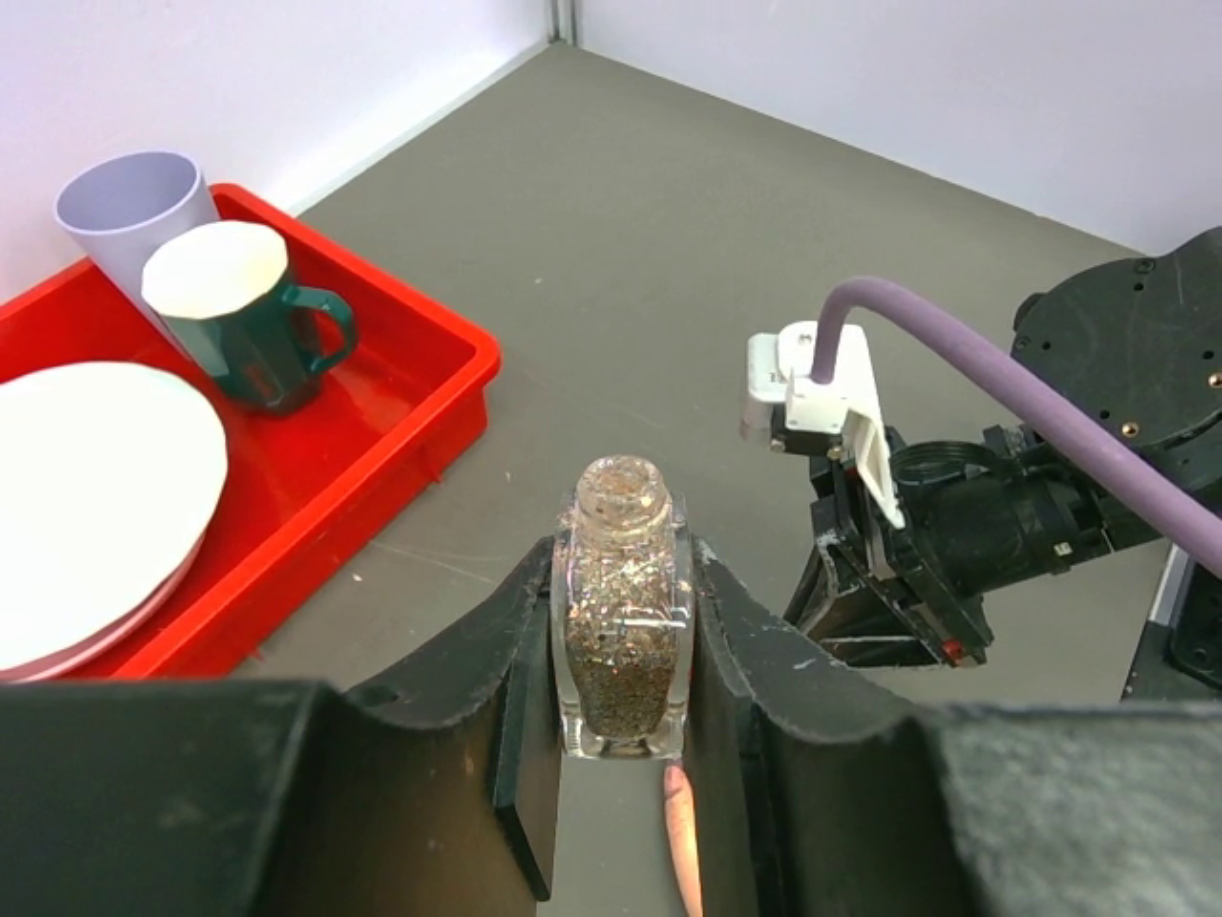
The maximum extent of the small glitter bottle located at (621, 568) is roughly 4.5 cm.
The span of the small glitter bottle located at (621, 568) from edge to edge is 2.0 cm.
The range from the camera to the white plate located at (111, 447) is 47.2 cm.
